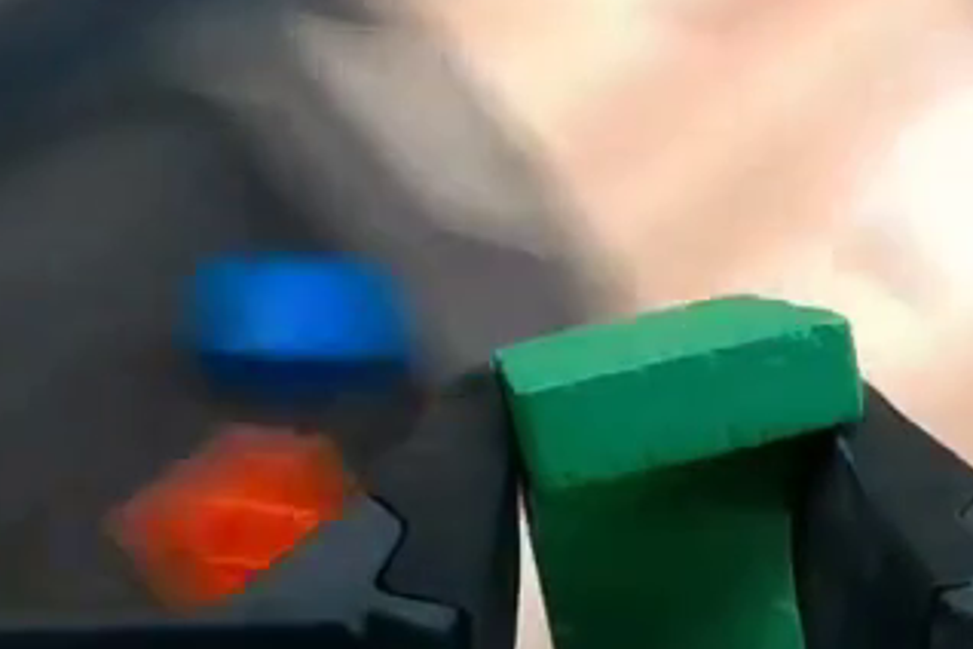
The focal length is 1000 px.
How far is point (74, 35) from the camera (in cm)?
22.6
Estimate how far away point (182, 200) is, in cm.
24.5
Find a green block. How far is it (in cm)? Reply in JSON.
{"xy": [677, 390], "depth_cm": 8.5}
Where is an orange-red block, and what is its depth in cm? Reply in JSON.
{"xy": [240, 512], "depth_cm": 19.1}
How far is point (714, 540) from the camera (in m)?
0.09
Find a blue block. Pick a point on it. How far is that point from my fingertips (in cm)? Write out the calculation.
Where the fingertips would meet: pixel (636, 420), depth ≈ 11.0 cm
Blue block: pixel (298, 310), depth ≈ 20.7 cm
Forward = object depth - fingertip depth = 20.7 - 11.0 = 9.7 cm
Right of the fingertips ≈ -6.1 cm
Down from the fingertips ≈ -0.6 cm
Straight-line distance = √(forward² + right² + down²) = √(9.7² + (-6.1)² + (-0.6)²) = 11.5 cm
